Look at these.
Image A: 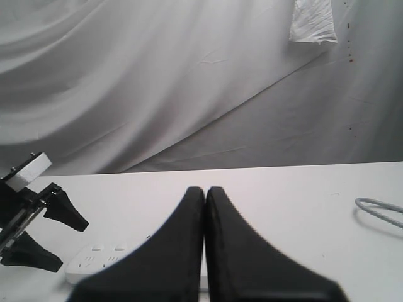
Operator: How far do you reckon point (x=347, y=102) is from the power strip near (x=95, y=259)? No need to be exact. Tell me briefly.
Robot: About 961 mm apart.
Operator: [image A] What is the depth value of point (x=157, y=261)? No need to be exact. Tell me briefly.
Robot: About 66 mm from the camera.
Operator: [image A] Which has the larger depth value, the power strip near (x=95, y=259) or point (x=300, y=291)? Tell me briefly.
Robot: The power strip near (x=95, y=259), by depth.
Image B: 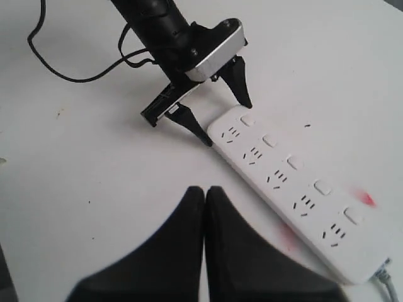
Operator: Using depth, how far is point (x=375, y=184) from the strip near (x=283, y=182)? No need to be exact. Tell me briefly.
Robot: 117 mm or so.
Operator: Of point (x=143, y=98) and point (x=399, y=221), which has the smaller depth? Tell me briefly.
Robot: point (x=399, y=221)
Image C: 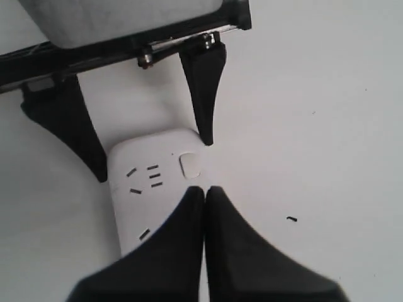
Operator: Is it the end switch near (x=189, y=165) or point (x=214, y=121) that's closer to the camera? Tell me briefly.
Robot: The nearer one is the end switch near (x=189, y=165).
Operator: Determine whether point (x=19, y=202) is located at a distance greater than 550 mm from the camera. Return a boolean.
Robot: False
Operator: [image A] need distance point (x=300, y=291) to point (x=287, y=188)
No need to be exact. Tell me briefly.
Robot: Approximately 584 mm.
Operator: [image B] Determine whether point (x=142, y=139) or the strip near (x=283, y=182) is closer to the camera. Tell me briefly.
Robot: The strip near (x=283, y=182).
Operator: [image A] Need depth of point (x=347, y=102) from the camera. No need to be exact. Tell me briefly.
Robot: It's roughly 1092 mm from the lens.
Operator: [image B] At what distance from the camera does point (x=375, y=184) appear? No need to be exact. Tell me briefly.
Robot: Point (x=375, y=184) sits about 387 mm away.
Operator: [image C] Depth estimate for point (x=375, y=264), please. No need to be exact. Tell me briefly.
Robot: About 225 mm.
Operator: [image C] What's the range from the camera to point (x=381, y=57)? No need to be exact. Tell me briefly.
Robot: Somewhere near 315 mm.
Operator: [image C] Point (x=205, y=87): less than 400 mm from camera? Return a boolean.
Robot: True
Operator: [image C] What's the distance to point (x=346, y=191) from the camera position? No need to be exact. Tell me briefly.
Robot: It's roughly 249 mm from the lens.
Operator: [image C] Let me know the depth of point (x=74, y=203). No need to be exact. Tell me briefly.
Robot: About 227 mm from the camera.
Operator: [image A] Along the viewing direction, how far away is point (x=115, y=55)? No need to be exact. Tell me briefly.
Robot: About 1223 mm from the camera.
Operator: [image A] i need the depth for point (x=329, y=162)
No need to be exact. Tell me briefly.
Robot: The depth is 1179 mm.
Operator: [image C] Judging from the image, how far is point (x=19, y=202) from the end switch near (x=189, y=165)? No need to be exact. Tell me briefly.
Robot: That's roughly 125 mm.
